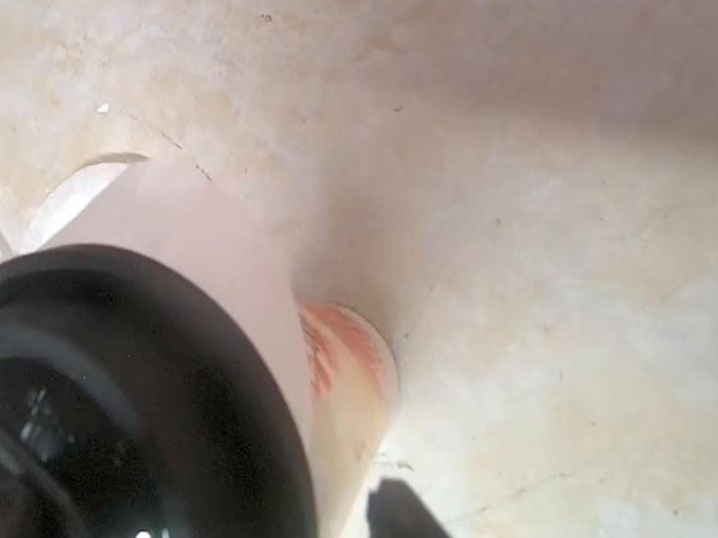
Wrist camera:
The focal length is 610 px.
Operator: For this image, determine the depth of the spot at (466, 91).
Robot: 10.5 in
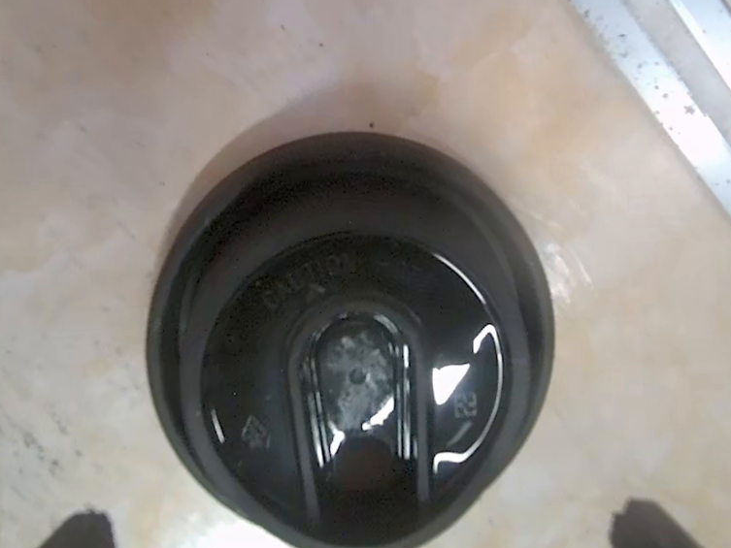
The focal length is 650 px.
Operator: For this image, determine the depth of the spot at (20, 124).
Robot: 5.2 in
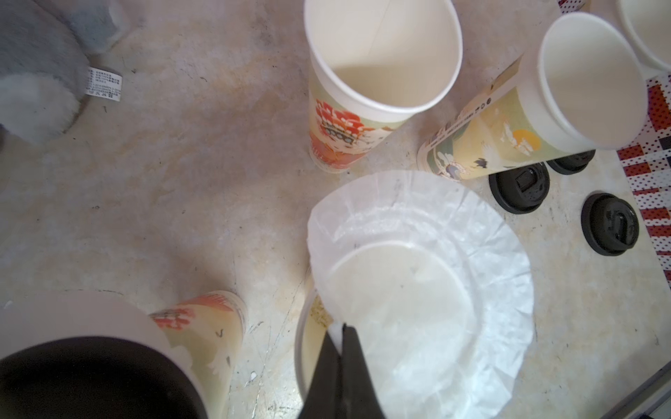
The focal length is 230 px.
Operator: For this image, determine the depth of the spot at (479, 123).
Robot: 7.8 in
